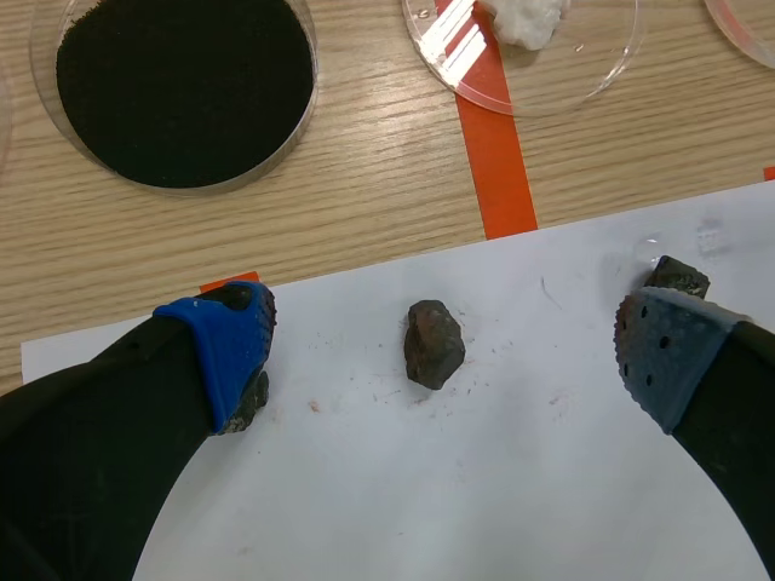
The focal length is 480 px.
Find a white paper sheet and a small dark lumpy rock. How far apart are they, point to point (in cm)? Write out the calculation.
White paper sheet: at (484, 484), depth ~ 17.2 cm
Small dark lumpy rock: at (435, 344), depth ~ 15.0 cm
Gap in the image plane ~ 5.7 cm
Depth gap = 17.2 - 15.0 = 2.2 cm
Straight-line distance = sqrt(gap in the image plane**2 + depth gap**2) = sqrt(5.7**2 + 2.2**2) = 6.1 cm
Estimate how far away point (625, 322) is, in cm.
11.3
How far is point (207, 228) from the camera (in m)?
0.16
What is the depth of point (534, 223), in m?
0.17
